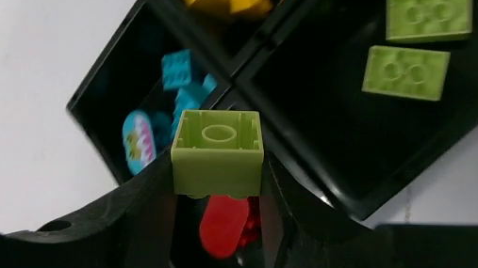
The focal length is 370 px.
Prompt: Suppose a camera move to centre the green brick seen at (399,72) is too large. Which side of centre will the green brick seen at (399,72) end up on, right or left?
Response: left

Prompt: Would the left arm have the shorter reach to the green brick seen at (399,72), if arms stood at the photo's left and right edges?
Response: no

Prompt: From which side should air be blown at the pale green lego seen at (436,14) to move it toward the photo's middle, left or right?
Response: right

